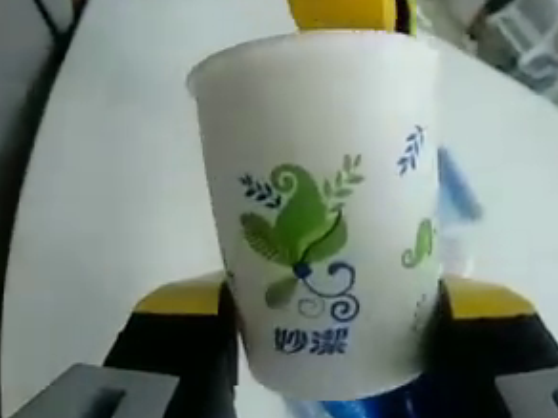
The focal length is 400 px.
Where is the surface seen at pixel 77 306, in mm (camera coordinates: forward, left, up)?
(183, 100, -54)

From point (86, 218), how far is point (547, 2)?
302.4 centimetres

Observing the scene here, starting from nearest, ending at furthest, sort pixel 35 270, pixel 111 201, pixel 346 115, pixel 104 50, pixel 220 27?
pixel 346 115 → pixel 35 270 → pixel 111 201 → pixel 104 50 → pixel 220 27

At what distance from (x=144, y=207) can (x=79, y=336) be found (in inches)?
3.43

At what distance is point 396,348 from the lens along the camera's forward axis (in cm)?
8.7

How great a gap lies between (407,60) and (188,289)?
7.7 centimetres

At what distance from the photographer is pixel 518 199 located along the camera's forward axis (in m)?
0.463

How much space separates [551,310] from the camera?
364mm

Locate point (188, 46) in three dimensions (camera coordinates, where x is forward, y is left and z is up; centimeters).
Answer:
(31.6, 7.9, 13.2)

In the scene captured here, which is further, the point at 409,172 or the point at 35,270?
the point at 35,270

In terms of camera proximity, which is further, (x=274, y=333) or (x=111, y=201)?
(x=111, y=201)

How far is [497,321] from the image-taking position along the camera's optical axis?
0.081 metres

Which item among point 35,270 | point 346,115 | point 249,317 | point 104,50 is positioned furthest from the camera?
point 104,50

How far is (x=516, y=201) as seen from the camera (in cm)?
45.6

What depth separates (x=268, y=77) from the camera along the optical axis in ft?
0.249

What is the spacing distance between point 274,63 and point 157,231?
17.1 cm

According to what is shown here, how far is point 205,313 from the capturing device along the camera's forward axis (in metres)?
0.093

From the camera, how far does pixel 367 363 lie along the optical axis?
3.41 inches

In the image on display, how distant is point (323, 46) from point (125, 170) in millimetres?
191

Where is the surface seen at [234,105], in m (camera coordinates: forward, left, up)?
(0.081, 0.009, 0.021)

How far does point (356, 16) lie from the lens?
97mm

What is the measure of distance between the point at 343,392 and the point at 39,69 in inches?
10.33

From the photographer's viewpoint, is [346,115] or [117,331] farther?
[117,331]
